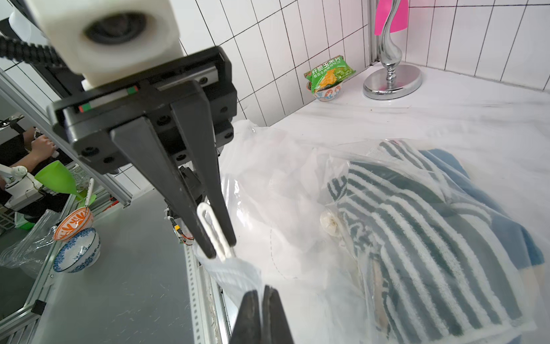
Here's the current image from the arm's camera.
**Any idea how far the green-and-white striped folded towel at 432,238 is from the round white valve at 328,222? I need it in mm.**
161 millimeters.

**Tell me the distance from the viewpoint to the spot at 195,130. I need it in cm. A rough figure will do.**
12 centimeters.

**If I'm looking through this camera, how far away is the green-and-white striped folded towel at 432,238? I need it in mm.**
253 millimeters.

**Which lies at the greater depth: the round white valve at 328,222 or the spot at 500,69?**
The spot at 500,69.

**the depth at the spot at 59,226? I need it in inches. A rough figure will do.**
25 inches.

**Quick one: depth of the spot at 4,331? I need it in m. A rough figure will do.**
0.48 meters.

